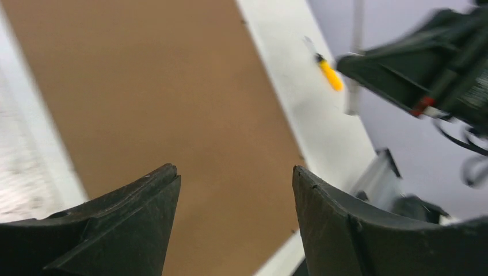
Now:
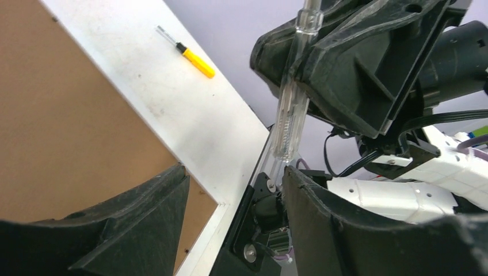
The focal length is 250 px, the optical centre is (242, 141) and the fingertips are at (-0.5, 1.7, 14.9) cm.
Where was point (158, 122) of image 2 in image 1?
[293, 120]
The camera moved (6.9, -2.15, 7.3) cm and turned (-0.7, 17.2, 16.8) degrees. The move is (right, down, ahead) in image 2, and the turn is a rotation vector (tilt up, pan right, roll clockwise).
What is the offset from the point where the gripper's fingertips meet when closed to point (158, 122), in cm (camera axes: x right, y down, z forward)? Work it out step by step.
In image 1: (293, 120)
Lens distortion: small
Corrected for the turn = (293, 120) rotated by (0.7, -17.2, -16.8) degrees = (210, 114)
Disparity in x = 210 − 158 = 52 px
Pixels from centre = 210 − 242 = -32 px
Depth = (focal length × move right − pixels from centre × move ahead) ÷ disparity = (250 × 6.9 − (-32) × 7.3) ÷ 52 = (1725 − (-233.6)) ÷ 52 = 1958.6 ÷ 52 = 37.7 cm
Right of the camera = (x − centre x) × depth ÷ focal length = (158 − 242) × 37.7 ÷ 250 = -12.7 cm
Down from the camera = (y − centre y) × depth ÷ focal length = (122 − 141) × 37.7 ÷ 250 = -2.9 cm
From the fingertips = (right, down, depth) − fingertips = (-12.7, -2.9, 37.7) − (-0.5, 1.7, 14.9) = (-12.2, -4.6, 22.8) cm
If I closed now, would that point be between the fingertips? no
